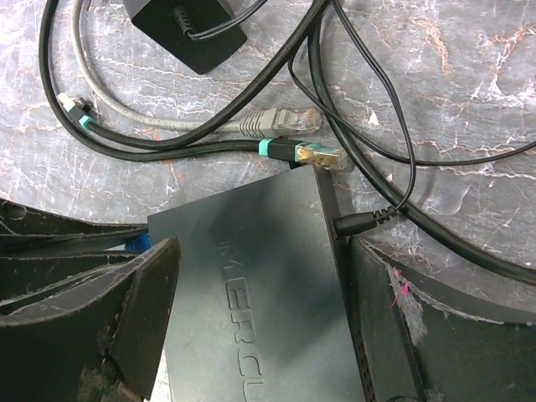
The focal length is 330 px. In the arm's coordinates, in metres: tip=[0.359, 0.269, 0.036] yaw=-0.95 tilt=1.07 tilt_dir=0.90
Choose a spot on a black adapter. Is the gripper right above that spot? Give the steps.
Black adapter: at (152, 16)
Spot straight below the gripper: (262, 247)
Gap right in the picture ≈ -0.038 m
Gap up in the picture ≈ 0.106 m
Picture right, in the arm's axes = (cos(yaw), sin(yaw)) = (cos(-0.95), sin(-0.95)) = (0.582, -0.813)
Picture up, in the arm's axes = (-sin(yaw), cos(yaw)) = (0.813, 0.582)
Move = gap right * picture right + gap up * picture up = -0.038 * (0.582, -0.813) + 0.106 * (0.813, 0.582) = (0.064, 0.093) m
Target = tip + move = (0.359, 0.269) + (0.064, 0.093) = (0.423, 0.362) m
Distance to move = sqrt(0.064^2 + 0.093^2) = 0.113 m
Lined up (within 0.02 m)? 0.113 >= 0.02, so no
